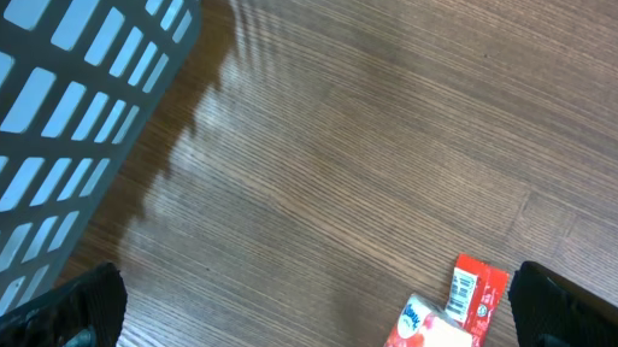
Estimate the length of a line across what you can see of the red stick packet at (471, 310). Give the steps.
True span ≈ 3.1 cm
Edge pixels: (448, 301), (491, 318)
Span in pixels = sqrt((491 - 448)^2 + (318 - 301)^2) = 46 px
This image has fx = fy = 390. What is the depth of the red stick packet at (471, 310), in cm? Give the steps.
Distance = focal length * true span / span in pixels = 390 * 3.1 / 46 = 26.3 cm
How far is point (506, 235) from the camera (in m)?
0.279
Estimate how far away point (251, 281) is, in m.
0.278
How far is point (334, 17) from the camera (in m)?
0.297
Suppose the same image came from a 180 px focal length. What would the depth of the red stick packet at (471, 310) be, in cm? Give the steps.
Distance = focal length * true span / span in pixels = 180 * 3.1 / 46 = 12.1 cm
